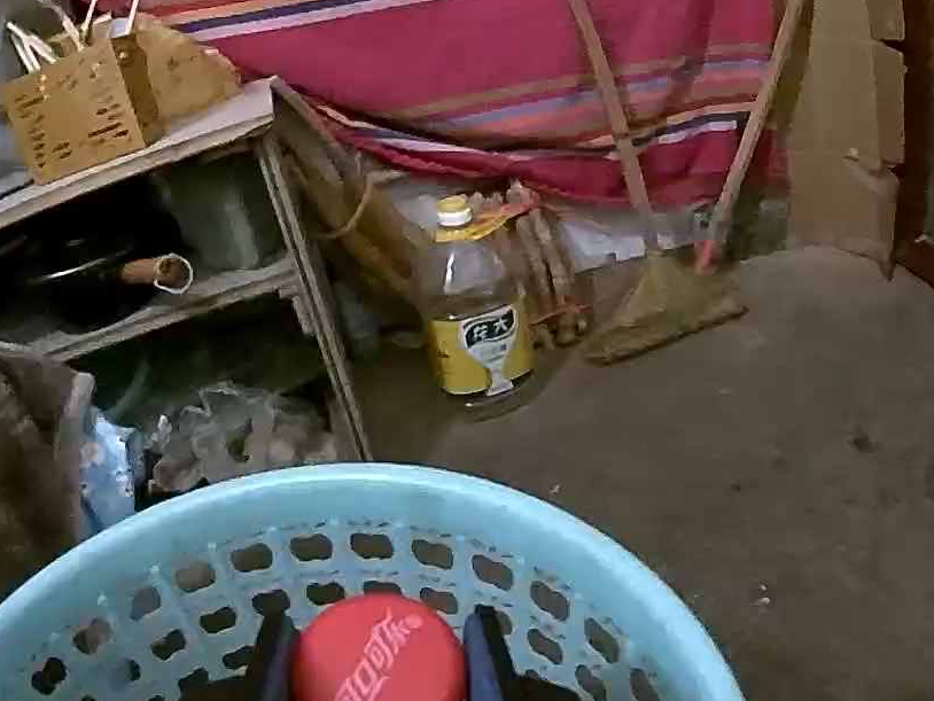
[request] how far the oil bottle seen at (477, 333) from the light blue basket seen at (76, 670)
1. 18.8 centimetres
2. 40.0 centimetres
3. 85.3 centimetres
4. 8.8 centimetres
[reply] 3
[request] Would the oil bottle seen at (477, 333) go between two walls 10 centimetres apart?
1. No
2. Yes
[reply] 1
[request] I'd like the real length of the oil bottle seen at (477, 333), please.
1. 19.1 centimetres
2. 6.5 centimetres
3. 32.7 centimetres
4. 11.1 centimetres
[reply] 3
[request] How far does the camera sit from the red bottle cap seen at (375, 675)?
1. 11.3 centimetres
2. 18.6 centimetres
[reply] 1
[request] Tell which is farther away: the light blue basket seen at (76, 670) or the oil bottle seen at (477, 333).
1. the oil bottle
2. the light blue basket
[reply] 1
